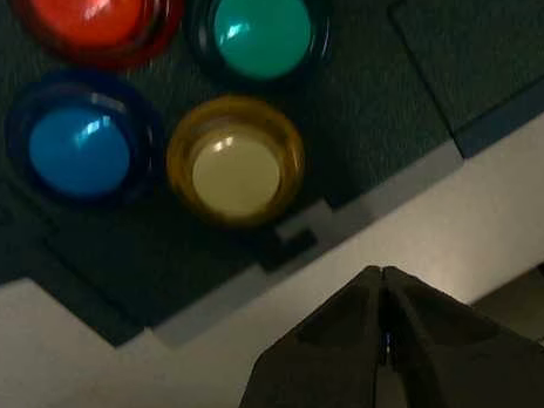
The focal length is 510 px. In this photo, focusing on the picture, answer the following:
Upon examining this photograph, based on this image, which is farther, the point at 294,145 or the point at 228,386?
the point at 228,386

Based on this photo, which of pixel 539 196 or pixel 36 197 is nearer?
pixel 36 197

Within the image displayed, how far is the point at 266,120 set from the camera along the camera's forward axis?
12.1cm

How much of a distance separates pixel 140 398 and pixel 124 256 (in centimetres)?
16.8

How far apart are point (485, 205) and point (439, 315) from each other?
0.16 m

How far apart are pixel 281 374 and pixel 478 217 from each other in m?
0.20

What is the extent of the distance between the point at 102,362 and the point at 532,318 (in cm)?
31.9

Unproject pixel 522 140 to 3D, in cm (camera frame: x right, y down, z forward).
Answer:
(11.9, -3.0, 22.7)

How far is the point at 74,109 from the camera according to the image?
0.11m

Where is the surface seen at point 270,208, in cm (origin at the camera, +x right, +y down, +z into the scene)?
(0.0, 0.1, 12.7)

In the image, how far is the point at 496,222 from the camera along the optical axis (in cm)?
24.6

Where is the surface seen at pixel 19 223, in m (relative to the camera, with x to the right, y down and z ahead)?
(-0.060, 0.005, 0.132)

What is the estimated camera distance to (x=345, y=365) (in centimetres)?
8.2

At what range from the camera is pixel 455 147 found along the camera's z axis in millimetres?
131

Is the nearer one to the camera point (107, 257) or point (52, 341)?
point (107, 257)

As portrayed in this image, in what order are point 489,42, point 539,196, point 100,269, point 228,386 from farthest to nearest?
point 228,386, point 539,196, point 100,269, point 489,42

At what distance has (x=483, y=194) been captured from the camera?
9.39 inches

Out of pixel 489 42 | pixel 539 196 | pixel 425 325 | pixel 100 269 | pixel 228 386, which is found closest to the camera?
pixel 425 325

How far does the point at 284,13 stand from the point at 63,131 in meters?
0.05

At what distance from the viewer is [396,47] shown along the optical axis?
118 millimetres

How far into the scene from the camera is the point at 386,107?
0.409 ft

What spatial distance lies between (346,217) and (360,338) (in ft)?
0.16

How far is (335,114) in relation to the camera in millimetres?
125
